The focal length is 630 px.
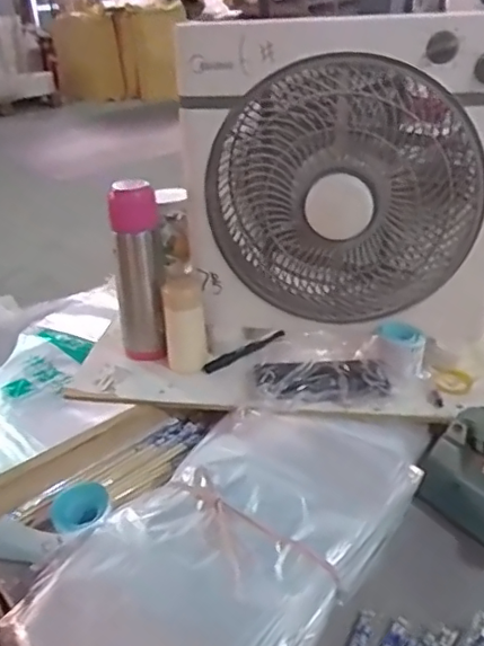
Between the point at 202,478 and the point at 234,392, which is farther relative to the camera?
the point at 234,392

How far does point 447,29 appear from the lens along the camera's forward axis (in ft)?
2.18

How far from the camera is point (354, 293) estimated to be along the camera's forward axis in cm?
85.6

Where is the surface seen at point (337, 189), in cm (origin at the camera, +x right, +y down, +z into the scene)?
(11.1, -15.5, 73.2)

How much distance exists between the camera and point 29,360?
3.730 feet

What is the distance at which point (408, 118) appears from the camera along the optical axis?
71.5 centimetres

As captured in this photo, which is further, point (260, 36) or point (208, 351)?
point (208, 351)

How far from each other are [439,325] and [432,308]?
0.02m

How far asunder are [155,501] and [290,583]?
17.3 centimetres

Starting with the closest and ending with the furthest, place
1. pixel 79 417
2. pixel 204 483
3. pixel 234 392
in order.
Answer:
pixel 204 483 → pixel 234 392 → pixel 79 417

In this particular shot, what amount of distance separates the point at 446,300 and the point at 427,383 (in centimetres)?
10.9

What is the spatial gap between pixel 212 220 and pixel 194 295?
0.334ft

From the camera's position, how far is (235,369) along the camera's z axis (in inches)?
33.20

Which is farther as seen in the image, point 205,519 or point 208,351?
point 208,351

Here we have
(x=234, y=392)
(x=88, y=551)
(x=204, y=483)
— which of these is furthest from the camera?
(x=234, y=392)

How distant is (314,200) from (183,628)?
475 mm

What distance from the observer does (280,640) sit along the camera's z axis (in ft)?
1.73

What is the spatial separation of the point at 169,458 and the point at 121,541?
0.555 ft

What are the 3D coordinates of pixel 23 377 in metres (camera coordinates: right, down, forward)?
(-0.381, 0.094, 1.089)

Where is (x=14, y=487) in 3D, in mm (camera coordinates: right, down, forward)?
(-252, 182, 694)

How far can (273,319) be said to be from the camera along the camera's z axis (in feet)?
2.91

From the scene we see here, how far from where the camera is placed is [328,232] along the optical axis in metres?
0.75

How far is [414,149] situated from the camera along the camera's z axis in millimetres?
735
